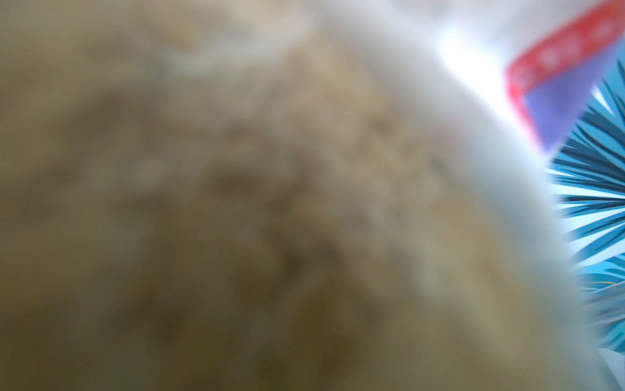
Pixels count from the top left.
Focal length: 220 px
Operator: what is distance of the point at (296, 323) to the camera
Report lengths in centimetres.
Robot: 6.3
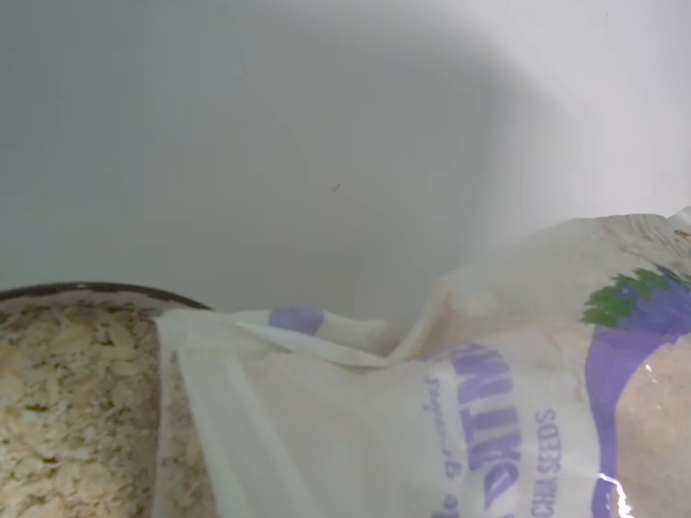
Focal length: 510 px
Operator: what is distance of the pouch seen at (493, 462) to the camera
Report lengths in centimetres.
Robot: 9.2
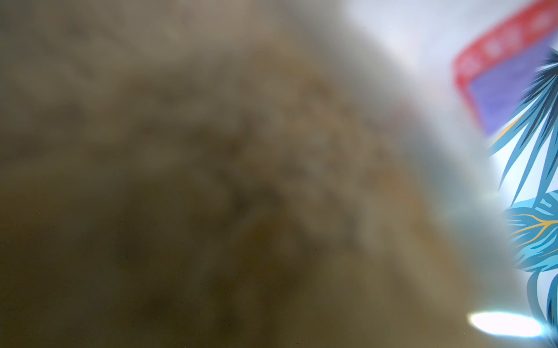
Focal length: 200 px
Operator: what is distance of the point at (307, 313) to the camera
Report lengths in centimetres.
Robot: 5.9
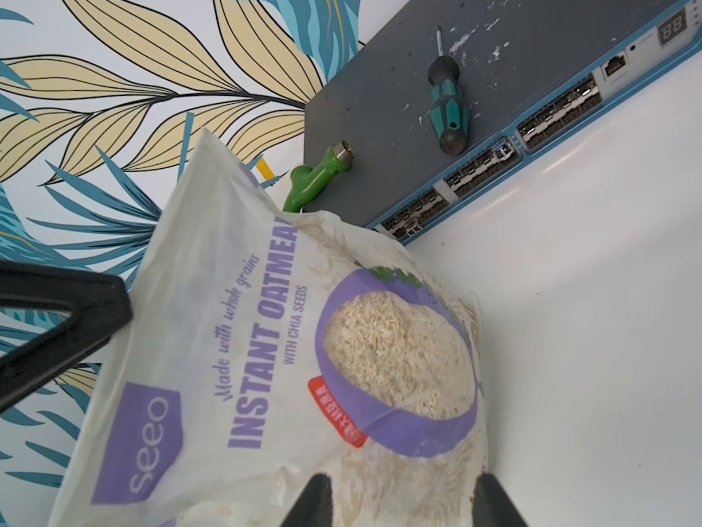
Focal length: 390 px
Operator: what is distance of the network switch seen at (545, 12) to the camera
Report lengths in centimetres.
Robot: 29.4
